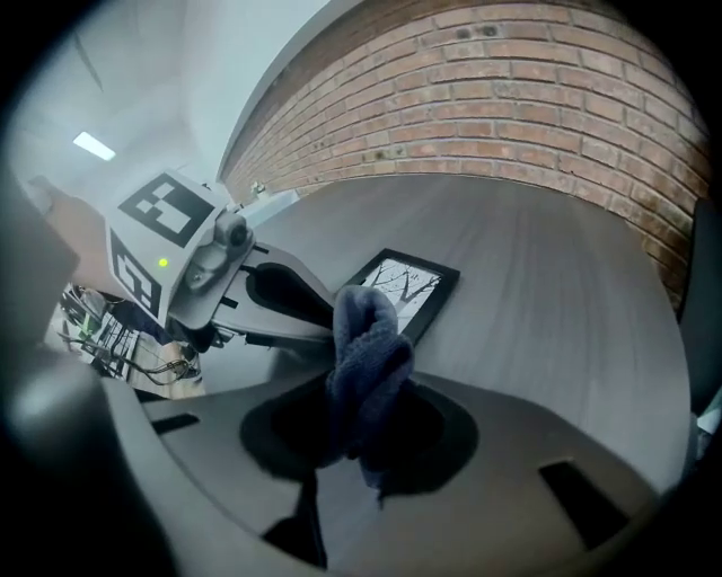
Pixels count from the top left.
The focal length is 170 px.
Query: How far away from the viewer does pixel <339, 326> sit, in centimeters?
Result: 10.8 cm
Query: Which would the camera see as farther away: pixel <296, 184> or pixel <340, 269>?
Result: Pixel <296, 184>
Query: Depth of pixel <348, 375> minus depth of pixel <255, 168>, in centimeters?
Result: -127.9 cm
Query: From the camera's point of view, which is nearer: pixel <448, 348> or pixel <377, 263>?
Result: Pixel <448, 348>
